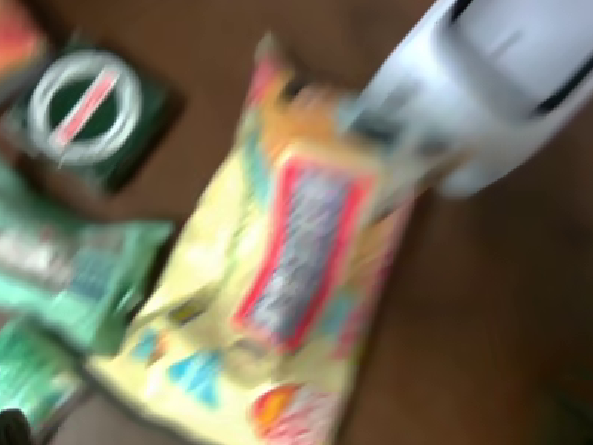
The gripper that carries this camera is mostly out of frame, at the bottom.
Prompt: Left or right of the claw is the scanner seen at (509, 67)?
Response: right

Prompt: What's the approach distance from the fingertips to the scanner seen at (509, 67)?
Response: around 184 millimeters

